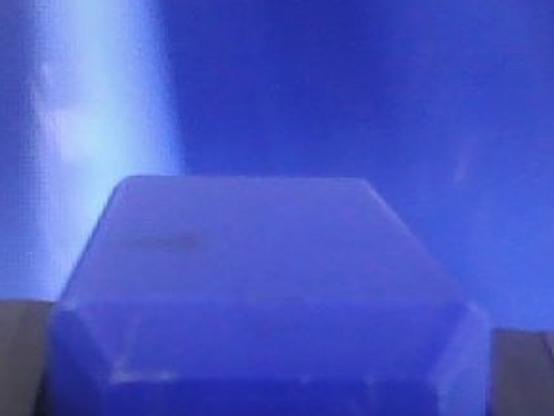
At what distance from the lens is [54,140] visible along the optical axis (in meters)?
0.394

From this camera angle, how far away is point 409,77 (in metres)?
0.422

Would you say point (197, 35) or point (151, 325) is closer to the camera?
point (151, 325)

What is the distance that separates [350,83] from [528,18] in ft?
0.302

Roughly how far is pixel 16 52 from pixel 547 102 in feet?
0.772

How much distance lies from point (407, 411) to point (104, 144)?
0.327 metres

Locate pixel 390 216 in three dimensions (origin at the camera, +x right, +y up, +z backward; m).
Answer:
(0.014, -0.001, -0.116)

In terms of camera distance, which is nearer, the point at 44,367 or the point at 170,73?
the point at 44,367

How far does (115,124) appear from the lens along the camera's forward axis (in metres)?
0.399

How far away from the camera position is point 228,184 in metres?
0.131

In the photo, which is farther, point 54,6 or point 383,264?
point 54,6

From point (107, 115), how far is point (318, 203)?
29.4 centimetres

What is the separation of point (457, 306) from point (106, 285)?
0.034 meters

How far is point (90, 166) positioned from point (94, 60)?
5.5cm

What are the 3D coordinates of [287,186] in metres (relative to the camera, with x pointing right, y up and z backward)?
(0.001, 0.003, -0.130)

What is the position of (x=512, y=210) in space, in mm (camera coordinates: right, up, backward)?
(97, -1, -395)

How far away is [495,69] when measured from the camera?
0.427 metres

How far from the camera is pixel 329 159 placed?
15.81 inches

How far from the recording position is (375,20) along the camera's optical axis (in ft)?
1.431

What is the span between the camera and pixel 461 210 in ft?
1.291

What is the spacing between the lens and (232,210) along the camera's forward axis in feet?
0.391
